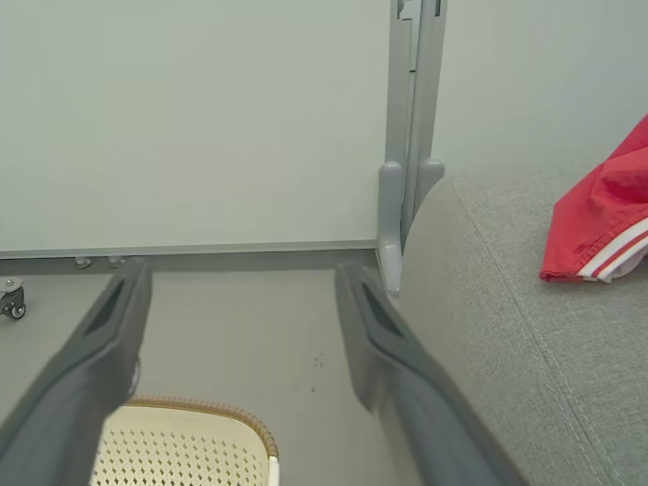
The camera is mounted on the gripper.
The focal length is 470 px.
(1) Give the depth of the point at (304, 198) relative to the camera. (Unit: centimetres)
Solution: 87.6 centimetres
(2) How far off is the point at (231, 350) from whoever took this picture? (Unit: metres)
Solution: 0.773 metres
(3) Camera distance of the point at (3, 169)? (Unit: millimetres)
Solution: 815 millimetres
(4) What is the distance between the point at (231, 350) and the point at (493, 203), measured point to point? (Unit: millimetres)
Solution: 483 millimetres
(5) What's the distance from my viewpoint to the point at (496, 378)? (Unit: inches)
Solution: 13.6 inches
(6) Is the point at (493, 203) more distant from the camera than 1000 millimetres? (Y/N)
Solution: N
